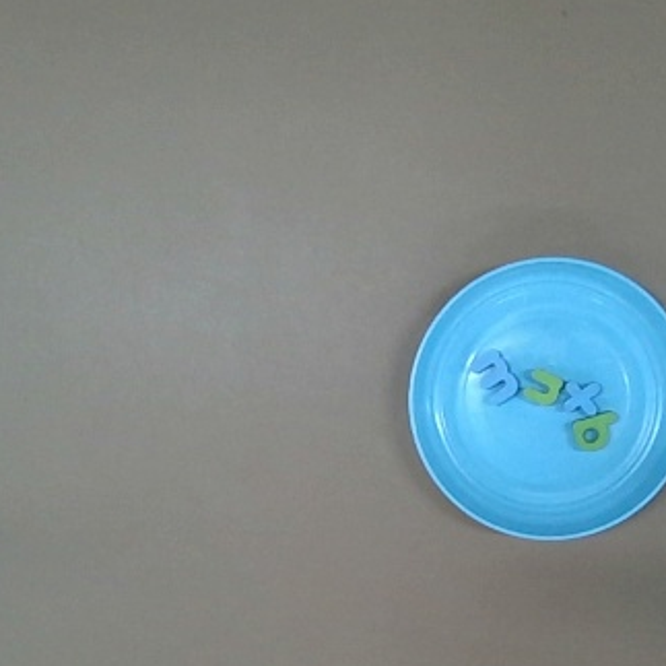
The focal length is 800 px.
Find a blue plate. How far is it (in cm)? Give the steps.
Position in the image: (553, 392)
Edges: (551, 258), (551, 539)
Apparent size = 539 - 258 = 281 px
True size ≈ 19.9 cm
Distance from the camera = focal length * true size / apparent size = 800 * 19.9 / 281 = 56.7 cm
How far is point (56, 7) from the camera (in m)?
0.591
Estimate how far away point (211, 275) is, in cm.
60.1
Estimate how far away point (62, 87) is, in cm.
59.7
